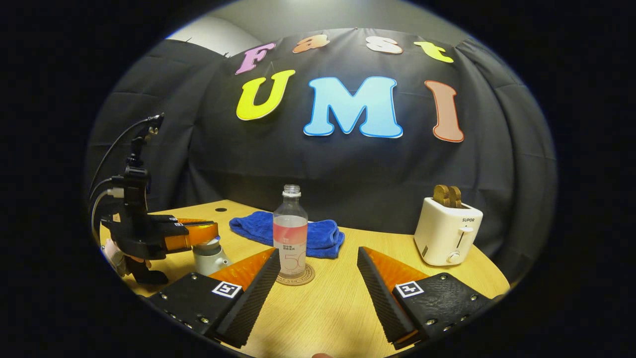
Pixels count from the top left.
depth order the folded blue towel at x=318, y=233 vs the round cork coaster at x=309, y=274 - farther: the folded blue towel
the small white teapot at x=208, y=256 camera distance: 19 centimetres
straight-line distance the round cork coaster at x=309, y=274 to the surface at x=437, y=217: 30 centimetres
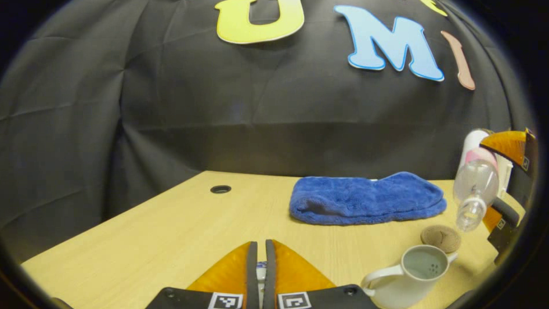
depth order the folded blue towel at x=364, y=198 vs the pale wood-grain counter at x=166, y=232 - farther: the folded blue towel
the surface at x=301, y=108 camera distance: 55 centimetres
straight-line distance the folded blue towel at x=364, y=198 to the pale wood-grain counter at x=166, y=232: 40 centimetres
